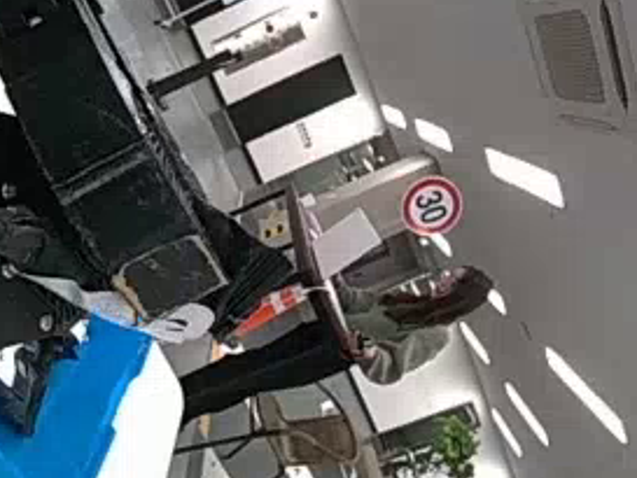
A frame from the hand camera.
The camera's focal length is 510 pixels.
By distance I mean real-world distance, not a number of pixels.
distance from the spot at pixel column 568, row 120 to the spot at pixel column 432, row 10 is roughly 5.9 feet
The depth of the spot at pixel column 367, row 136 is 23.9 feet.
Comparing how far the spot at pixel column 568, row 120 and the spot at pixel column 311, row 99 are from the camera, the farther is the spot at pixel column 311, row 99.
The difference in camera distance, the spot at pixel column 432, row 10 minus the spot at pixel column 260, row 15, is -7.1 feet.
